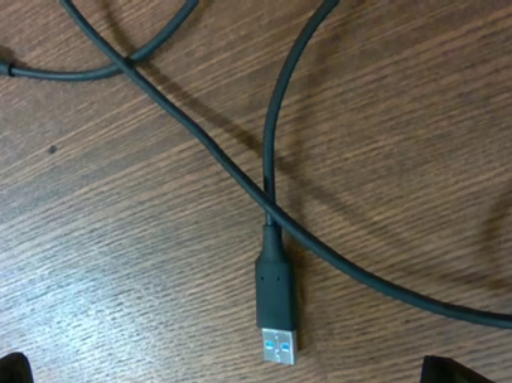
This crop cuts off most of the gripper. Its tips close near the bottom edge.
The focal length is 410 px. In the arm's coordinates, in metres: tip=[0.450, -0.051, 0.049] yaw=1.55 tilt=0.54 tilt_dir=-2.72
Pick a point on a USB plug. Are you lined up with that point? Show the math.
USB plug: at (276, 295)
Going straight down, the gripper lands at: (267, 331)
Offset right in the image ≈ 0.004 m
Offset up in the image ≈ 0.013 m
Image right, in the arm's axes = (cos(yaw), sin(yaw)) = (cos(1.55), sin(1.55)) = (0.021, 1.000)
Image up, in the arm's axes = (-sin(yaw), cos(yaw)) = (-1.000, 0.021)
Move = offset right × image right + offset up × image up = 0.004 × (0.021, 1.000) + 0.013 × (-1.000, 0.021) = (-0.013, 0.004) m
Target = tip + move = (0.450, -0.051) + (-0.013, 0.004) = (0.437, -0.047) m
Distance to move = √((-0.013)² + 0.004²) = 0.014 m
Lined up (within 0.02 m)? 0.014 < 0.02, so yes
